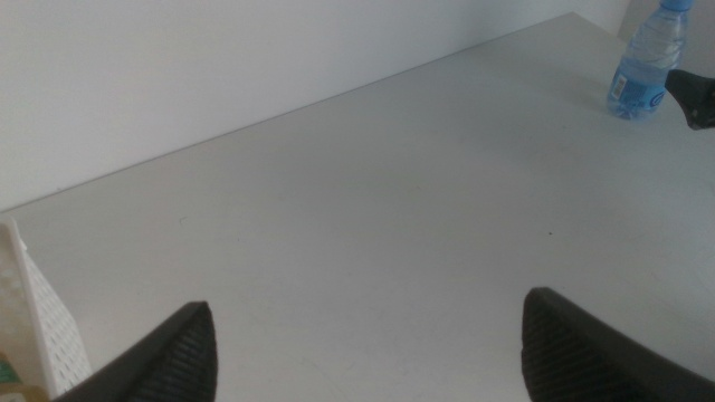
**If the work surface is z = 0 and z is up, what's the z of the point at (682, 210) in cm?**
Its height is 0.0cm.

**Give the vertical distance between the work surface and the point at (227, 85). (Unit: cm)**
It's 7.1cm up.

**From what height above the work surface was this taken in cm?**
It's 44.0cm up.

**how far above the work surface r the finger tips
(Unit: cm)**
The tips are 33.1cm up.

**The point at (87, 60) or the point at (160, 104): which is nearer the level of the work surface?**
The point at (160, 104) is lower.

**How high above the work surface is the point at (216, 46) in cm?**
It's 12.6cm up.

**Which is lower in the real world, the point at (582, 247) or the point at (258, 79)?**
It's the point at (582, 247).

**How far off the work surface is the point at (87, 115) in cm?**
It's 8.6cm up.

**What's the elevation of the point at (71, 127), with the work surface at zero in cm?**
Its height is 7.8cm.

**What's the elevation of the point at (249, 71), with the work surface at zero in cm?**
Its height is 8.1cm.

